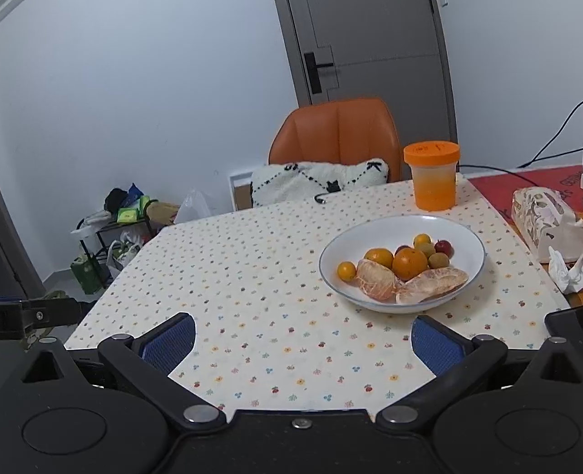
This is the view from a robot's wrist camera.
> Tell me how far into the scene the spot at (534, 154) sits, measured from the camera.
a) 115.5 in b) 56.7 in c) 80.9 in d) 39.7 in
d
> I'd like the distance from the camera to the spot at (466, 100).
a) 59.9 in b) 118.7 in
a
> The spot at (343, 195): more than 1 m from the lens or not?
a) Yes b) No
b
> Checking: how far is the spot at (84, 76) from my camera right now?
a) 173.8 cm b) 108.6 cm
a
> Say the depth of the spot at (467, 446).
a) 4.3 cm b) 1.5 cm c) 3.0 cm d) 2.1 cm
a
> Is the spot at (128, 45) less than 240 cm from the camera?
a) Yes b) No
a
